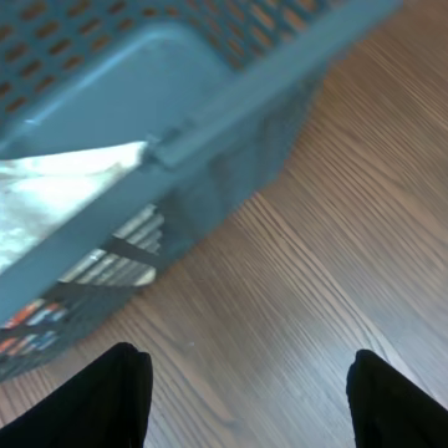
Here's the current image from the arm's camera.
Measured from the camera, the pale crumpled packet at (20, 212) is 14.6 inches away.
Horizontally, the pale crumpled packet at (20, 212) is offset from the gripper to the left.
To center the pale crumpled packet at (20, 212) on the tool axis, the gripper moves 8.2 inches left and 3.2 inches down.
